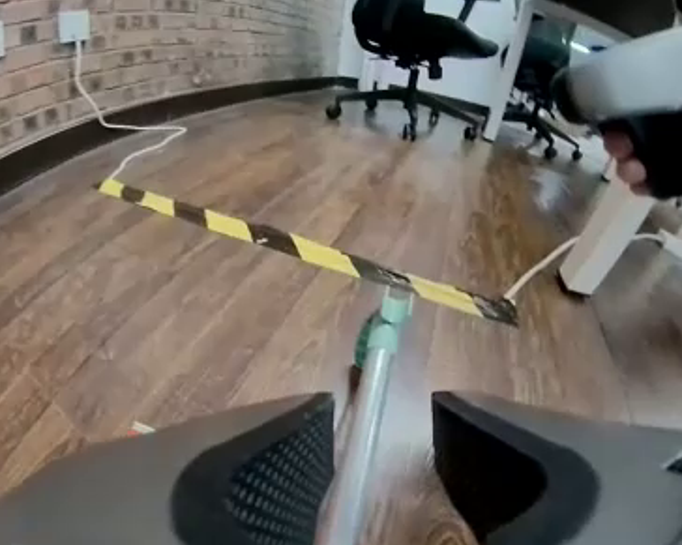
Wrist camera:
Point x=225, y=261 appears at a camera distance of 387 millimetres.
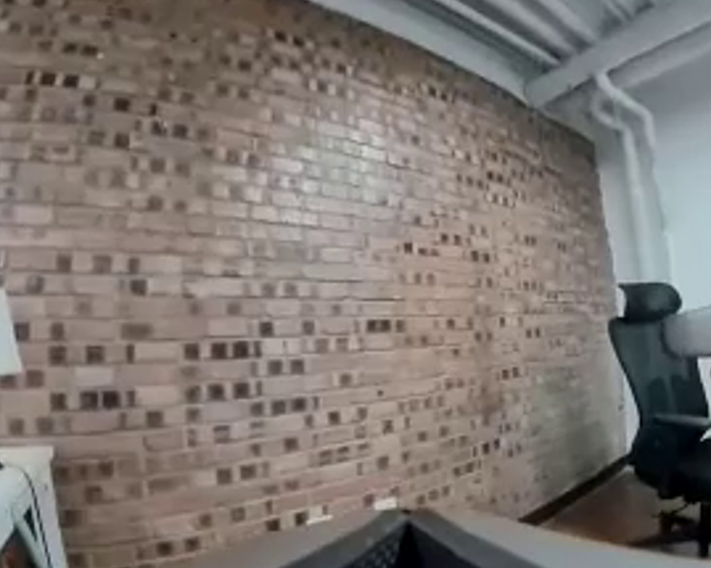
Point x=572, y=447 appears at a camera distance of 1888 millimetres.
